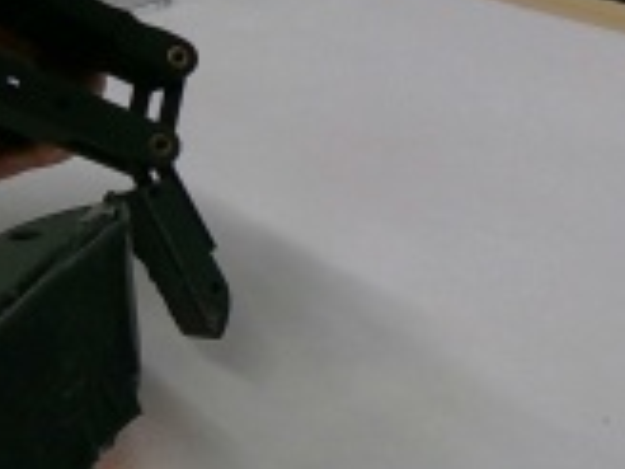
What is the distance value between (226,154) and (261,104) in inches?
1.77

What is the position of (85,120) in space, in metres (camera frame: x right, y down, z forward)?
(-0.050, -0.026, 0.195)

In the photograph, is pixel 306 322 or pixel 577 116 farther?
pixel 577 116

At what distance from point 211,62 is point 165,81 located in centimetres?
21.5

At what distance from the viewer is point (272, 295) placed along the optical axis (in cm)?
26.4

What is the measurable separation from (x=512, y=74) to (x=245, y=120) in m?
0.128

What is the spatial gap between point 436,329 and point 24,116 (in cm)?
12.4

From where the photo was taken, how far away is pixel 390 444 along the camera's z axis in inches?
8.29

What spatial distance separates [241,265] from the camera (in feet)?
0.915

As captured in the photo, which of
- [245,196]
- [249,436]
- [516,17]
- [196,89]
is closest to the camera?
[249,436]

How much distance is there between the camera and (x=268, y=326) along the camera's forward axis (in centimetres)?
25.3

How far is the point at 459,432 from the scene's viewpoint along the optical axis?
21.1 centimetres

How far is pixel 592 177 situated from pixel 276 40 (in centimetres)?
20.2

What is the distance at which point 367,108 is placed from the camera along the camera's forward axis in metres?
0.366

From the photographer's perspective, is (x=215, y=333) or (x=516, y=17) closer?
(x=215, y=333)

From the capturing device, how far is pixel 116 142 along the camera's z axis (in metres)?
0.199

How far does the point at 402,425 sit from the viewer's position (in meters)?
0.215

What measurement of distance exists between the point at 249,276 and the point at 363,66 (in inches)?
6.56

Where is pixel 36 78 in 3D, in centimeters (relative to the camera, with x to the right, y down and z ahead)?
(-5.8, -3.4, 18.8)

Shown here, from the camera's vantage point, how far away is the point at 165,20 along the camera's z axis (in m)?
0.474

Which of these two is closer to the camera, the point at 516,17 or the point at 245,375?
the point at 245,375

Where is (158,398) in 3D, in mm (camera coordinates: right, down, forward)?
(-39, 43, 234)

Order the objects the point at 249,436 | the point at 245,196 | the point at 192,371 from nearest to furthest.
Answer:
the point at 249,436, the point at 192,371, the point at 245,196
